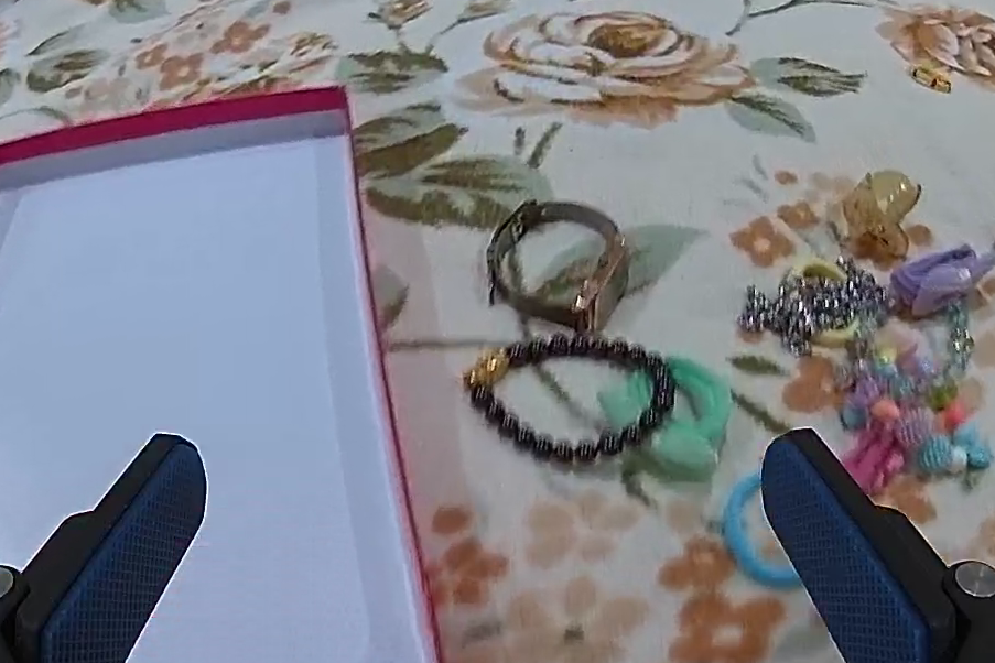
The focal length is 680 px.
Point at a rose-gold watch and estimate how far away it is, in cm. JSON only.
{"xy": [599, 292], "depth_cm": 26.5}
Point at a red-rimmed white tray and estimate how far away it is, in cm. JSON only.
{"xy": [122, 282], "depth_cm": 27.1}
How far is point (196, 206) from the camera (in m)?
0.303
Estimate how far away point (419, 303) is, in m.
0.268
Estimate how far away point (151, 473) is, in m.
0.091
